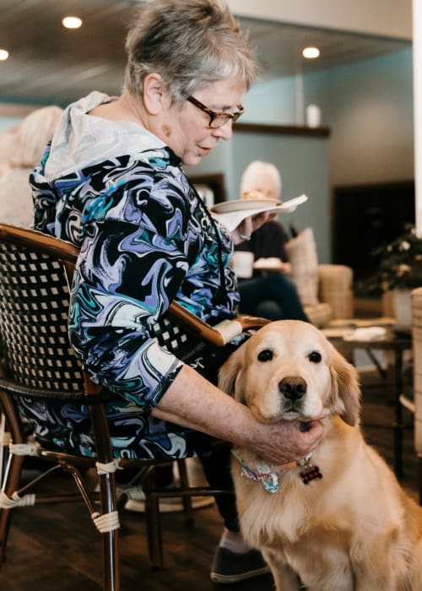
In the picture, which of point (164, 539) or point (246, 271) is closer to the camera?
point (164, 539)

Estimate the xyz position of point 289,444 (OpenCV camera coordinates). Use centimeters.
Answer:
(14, 26, 128)

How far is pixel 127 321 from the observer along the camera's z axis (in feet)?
3.93

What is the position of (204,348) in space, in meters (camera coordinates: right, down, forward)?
(-0.01, 0.11, 1.45)

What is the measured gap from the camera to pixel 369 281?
12.7 ft

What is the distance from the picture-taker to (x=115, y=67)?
7484 millimetres

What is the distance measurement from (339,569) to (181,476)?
942 mm

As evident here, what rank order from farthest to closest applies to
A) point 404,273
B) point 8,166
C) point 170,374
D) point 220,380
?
point 404,273 → point 8,166 → point 220,380 → point 170,374

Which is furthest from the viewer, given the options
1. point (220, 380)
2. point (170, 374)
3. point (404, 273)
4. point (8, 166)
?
point (404, 273)

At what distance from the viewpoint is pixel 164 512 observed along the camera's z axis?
257 cm

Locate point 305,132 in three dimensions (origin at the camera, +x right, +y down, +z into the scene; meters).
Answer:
(0.99, -1.71, 7.58)

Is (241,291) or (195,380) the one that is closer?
(195,380)

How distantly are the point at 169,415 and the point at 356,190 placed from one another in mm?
9549

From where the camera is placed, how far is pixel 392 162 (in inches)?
388

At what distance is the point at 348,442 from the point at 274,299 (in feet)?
8.89

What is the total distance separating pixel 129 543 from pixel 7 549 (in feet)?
1.25

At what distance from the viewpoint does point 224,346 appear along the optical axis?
1.56m

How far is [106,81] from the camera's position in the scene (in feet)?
26.6

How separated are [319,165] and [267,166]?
2.98 metres

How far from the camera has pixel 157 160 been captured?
4.36 feet

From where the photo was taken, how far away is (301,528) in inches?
54.2

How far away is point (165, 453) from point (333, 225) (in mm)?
9498

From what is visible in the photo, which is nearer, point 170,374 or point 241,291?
point 170,374
